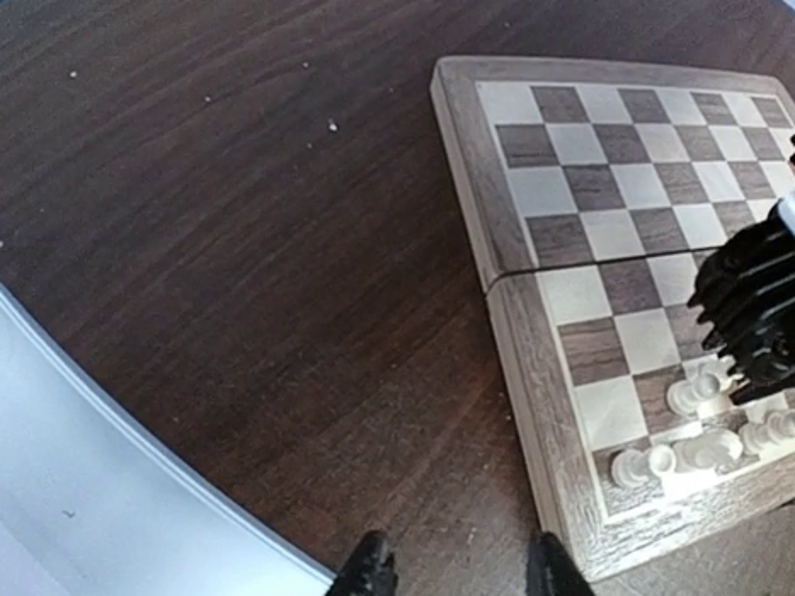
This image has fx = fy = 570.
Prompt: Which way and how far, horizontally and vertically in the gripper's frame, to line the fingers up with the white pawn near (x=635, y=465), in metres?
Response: Right: 0.073 m, down: 0.083 m

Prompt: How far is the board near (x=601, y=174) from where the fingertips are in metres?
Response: Approx. 0.249 m

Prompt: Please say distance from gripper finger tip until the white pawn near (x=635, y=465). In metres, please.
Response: Approx. 0.153 m

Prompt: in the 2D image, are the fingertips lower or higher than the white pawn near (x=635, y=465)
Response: Lower

